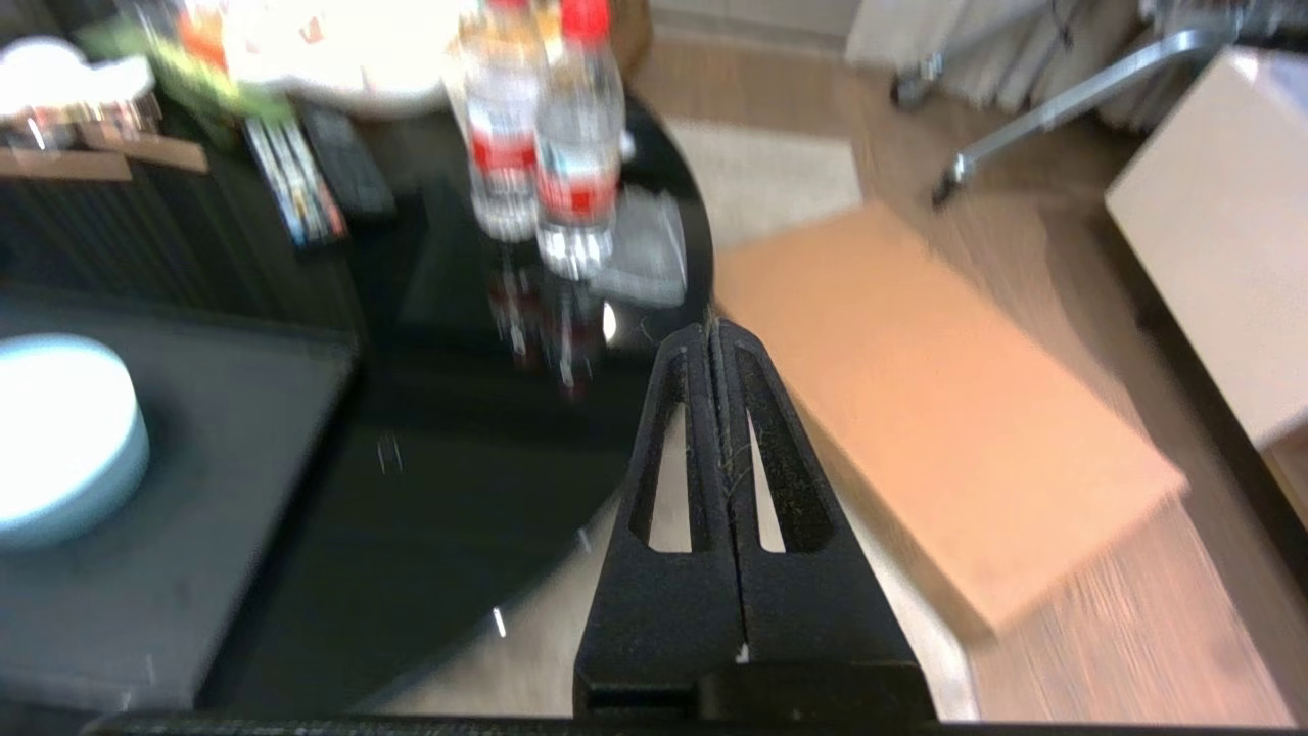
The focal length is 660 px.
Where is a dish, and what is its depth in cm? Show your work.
Pixel: (62, 450)
Edge pixels: (75, 336), (75, 537)
Size in pixels = 537 - 336 = 201 px
True size ~ 12.3 cm
Distance from the camera = focal length * true size / size in pixels = 660 * 12.3 / 201 = 40.4 cm
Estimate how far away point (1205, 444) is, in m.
1.11
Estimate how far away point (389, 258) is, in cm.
55.2
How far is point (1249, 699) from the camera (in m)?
0.83
